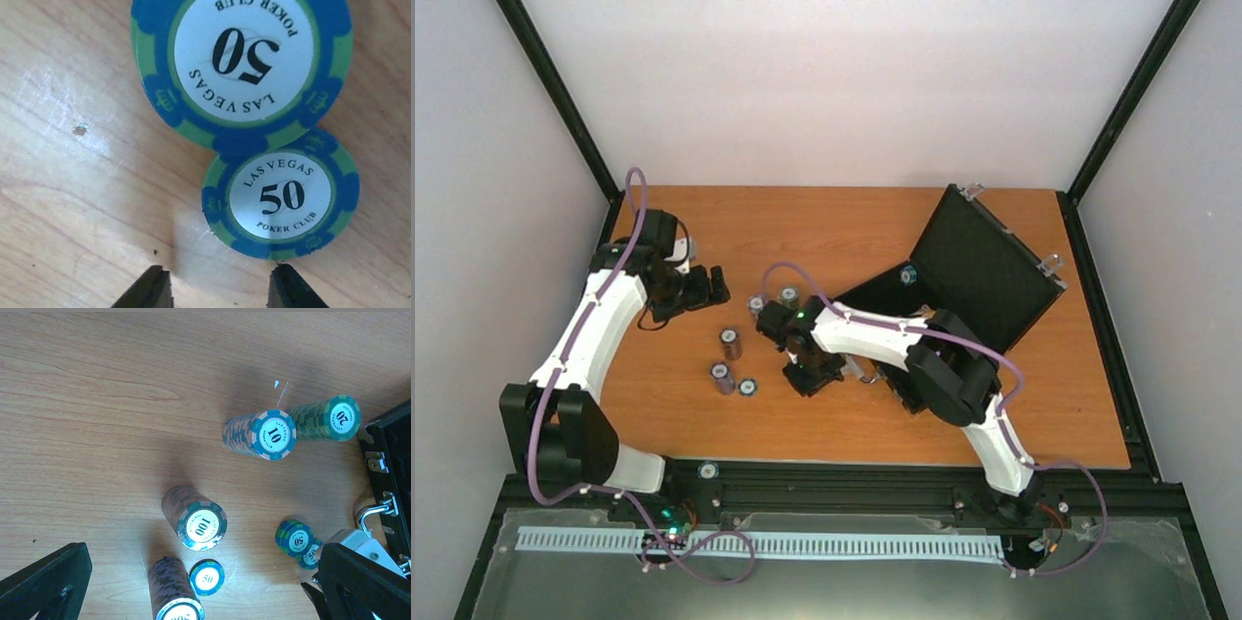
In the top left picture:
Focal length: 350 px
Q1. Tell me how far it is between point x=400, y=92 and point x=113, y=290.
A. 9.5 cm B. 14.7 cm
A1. A

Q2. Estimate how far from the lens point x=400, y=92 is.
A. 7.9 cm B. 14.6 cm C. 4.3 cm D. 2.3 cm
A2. A

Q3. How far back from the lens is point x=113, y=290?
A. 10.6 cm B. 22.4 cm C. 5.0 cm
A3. A

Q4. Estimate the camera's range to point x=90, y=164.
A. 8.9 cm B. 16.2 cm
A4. A

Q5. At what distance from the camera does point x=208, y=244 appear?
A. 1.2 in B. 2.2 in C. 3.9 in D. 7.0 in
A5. C

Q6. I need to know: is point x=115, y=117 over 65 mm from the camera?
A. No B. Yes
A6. B

